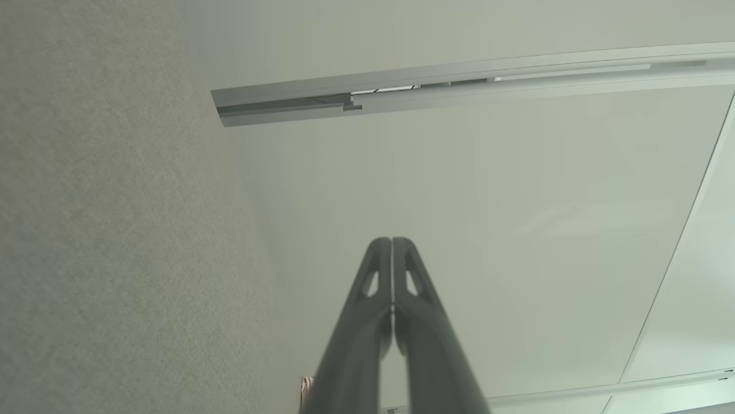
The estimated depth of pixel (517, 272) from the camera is 81 cm.
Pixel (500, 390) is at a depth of 105 cm.
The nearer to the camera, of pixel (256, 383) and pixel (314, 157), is pixel (256, 383).
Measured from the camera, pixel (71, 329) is 17 cm away.
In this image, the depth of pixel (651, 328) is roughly 87 cm.
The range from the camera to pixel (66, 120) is 18 cm.
